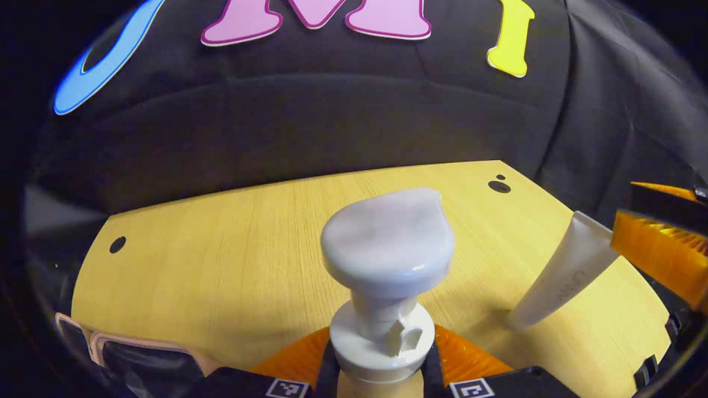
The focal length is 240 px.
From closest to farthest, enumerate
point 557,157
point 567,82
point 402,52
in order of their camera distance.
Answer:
point 402,52, point 567,82, point 557,157

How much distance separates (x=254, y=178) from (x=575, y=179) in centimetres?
91.8

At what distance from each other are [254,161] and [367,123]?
222 mm

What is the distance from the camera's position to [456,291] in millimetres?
255

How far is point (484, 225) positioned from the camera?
0.361 meters

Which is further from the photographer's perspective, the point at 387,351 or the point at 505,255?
the point at 505,255

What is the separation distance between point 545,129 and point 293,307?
0.775 meters

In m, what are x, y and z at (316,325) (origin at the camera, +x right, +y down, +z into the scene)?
(-0.046, 0.154, 0.230)

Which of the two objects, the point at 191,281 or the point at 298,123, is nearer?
the point at 191,281

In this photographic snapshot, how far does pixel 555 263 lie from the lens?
145mm

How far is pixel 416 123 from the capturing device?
1.457 feet

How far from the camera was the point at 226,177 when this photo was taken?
0.435 metres

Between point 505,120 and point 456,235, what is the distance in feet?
1.235

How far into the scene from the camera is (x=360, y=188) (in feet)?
1.526

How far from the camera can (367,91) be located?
377 millimetres

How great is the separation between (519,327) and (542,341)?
0.150 ft

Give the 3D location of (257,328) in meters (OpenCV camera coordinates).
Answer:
(-0.117, 0.162, 0.222)

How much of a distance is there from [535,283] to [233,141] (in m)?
0.490

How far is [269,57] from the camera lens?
0.292 m

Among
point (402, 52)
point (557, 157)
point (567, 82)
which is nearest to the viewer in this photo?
point (402, 52)

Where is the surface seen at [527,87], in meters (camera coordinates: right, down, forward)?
(0.402, -0.327, 0.415)

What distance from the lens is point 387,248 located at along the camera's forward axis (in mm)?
67

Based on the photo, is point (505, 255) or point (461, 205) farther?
point (461, 205)
